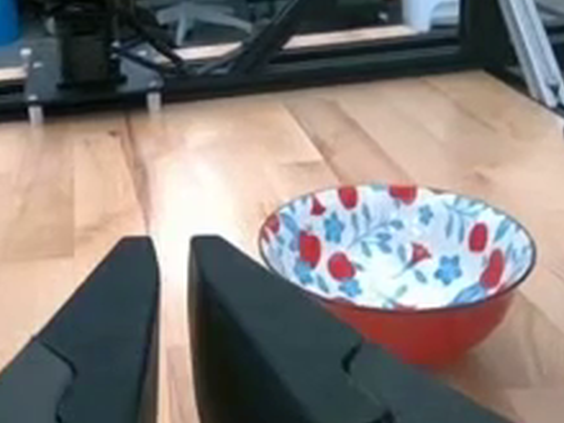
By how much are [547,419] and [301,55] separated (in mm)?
491

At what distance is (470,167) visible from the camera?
0.611 meters

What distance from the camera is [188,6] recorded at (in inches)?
141.61

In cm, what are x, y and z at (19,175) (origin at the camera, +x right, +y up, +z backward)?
(-20.1, 2.7, -61.5)

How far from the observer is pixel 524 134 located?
662 millimetres

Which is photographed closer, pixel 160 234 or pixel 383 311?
pixel 383 311

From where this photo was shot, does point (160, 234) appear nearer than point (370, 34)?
Yes

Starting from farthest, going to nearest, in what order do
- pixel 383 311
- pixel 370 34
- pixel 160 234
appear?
1. pixel 370 34
2. pixel 160 234
3. pixel 383 311

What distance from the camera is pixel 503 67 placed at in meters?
0.794

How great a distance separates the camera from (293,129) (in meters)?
0.685

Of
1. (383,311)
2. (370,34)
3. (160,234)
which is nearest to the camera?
(383,311)

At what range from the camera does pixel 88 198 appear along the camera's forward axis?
1.902ft

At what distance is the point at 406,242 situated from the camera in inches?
17.83

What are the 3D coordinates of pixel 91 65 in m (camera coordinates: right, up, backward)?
(-0.174, 0.133, -0.736)

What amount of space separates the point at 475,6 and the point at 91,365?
2.499 ft

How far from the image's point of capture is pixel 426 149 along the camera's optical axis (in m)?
0.640

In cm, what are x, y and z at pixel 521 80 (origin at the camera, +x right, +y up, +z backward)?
(20.2, 11.6, -77.2)

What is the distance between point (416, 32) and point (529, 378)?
51.9 centimetres

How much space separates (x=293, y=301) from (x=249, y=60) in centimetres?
69.5

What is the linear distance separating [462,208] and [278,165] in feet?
0.673

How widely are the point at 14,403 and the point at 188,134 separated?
627 mm

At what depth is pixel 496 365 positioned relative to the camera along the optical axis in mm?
416
